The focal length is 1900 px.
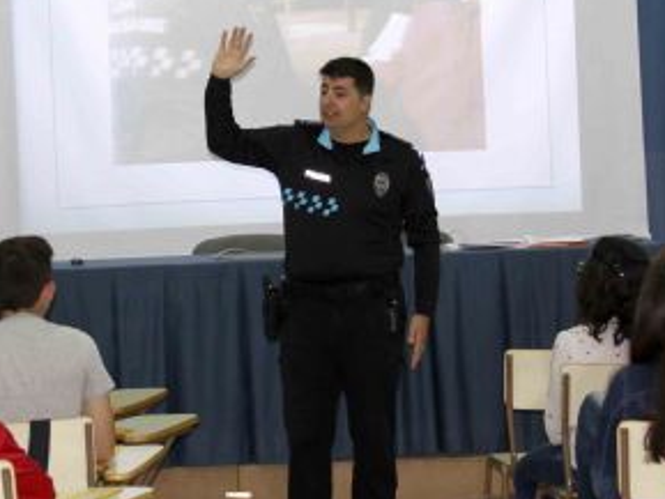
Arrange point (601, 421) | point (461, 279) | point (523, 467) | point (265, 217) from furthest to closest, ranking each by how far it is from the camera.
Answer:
point (265, 217)
point (461, 279)
point (523, 467)
point (601, 421)

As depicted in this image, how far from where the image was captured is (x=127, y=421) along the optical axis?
17.9ft

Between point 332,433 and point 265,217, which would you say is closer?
point 332,433

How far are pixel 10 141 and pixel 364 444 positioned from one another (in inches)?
131

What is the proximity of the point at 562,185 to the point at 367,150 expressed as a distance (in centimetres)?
286

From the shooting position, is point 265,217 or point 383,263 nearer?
point 383,263

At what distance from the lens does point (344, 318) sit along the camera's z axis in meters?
5.86

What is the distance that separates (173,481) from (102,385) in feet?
6.95

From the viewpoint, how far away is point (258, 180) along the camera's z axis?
28.2ft

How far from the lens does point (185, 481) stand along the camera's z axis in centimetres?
693

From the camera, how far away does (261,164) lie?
19.4 ft

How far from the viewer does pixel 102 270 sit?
6.84m

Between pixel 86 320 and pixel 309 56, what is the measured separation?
2.21 meters

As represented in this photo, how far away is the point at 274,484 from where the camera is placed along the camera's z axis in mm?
6950

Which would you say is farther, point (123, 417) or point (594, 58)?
point (594, 58)

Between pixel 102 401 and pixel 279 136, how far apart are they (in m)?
1.36

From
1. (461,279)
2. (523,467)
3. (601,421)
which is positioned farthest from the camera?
(461,279)

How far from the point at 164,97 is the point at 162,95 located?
1cm

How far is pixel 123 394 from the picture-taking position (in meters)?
5.73

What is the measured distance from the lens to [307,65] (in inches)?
338

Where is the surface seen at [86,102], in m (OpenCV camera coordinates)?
(-1.12, -0.67, 8.61)

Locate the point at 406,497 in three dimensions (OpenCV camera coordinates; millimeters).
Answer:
(268, 907, 6946)

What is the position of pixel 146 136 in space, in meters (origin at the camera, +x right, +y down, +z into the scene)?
(-0.85, -0.51, 8.59)
